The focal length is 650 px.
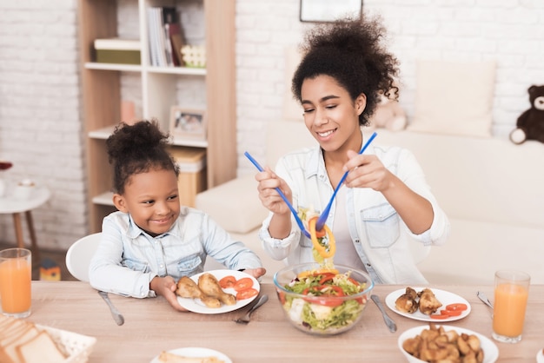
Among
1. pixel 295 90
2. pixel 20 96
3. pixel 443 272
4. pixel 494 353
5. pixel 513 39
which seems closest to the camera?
pixel 494 353

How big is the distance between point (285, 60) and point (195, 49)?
50 centimetres

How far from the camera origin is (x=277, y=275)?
4.58 feet

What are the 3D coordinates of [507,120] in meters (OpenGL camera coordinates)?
(1.21, 0.31, -3.32)

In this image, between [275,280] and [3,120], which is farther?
[3,120]

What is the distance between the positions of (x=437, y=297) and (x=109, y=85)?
2.88 metres

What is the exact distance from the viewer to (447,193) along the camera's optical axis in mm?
3174

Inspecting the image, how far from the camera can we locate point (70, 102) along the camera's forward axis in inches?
155

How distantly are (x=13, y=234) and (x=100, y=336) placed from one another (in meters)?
3.22

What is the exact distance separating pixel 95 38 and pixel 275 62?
1.04 meters

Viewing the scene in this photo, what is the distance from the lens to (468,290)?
1553 mm

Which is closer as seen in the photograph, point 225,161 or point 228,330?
point 228,330

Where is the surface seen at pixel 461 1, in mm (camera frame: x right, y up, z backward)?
(952, 908, -3262)

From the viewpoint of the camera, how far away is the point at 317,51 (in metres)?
1.88

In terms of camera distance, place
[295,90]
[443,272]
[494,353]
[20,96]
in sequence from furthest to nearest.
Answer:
[20,96] → [443,272] → [295,90] → [494,353]

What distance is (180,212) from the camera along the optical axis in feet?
5.89

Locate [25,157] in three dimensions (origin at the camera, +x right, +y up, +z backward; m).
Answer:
(-1.55, 0.15, -4.08)

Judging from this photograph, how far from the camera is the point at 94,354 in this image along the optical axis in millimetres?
1219

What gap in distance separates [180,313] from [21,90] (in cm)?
303

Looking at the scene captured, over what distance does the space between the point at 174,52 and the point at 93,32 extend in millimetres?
508

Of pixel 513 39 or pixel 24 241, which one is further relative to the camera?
pixel 24 241

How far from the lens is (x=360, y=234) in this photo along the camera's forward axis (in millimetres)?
1914

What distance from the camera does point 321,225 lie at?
1.49 metres
